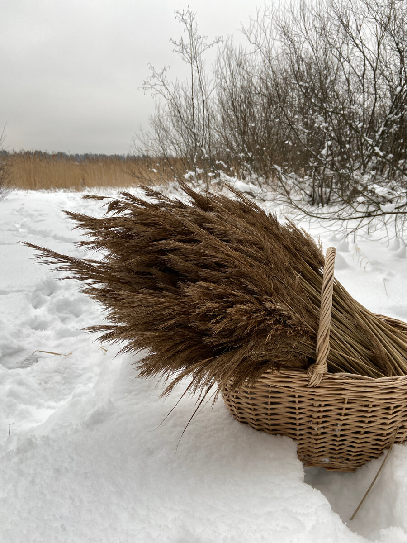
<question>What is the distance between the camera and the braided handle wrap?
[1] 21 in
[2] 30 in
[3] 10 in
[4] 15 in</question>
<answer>2</answer>
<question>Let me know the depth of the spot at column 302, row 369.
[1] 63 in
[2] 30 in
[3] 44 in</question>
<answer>2</answer>
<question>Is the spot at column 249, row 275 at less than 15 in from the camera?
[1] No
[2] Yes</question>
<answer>1</answer>
